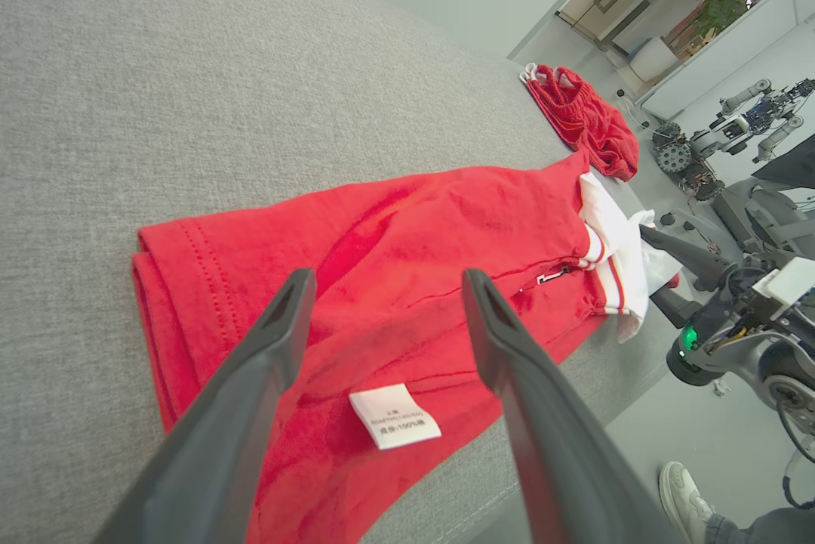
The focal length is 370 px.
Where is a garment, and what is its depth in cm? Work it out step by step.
Location: (588, 123)
Endpoints: (526, 66), (637, 168)
Apparent size = √((637 − 526)² + (168 − 66)²) = 151 px
Real size ≈ 19.7 cm
Depth = focal length × real size / apparent size = 370 × 19.7 / 151 = 48.3 cm
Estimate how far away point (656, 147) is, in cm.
244.8
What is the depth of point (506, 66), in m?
0.489
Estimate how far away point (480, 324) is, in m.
0.084
